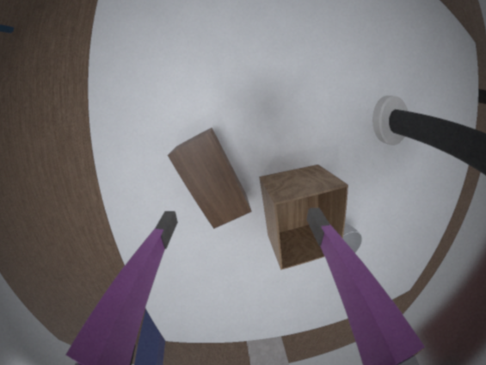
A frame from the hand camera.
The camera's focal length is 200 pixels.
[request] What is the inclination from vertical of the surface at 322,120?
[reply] 90°
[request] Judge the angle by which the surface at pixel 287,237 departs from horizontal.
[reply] 90°
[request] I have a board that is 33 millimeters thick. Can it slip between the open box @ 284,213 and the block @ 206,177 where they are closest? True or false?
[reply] false
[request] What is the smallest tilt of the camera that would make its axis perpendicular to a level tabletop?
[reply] 23°
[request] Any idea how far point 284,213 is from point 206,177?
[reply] 155 millimeters
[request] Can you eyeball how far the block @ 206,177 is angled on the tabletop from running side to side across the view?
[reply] 65°
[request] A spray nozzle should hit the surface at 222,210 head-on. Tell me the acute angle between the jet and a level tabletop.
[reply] 90°
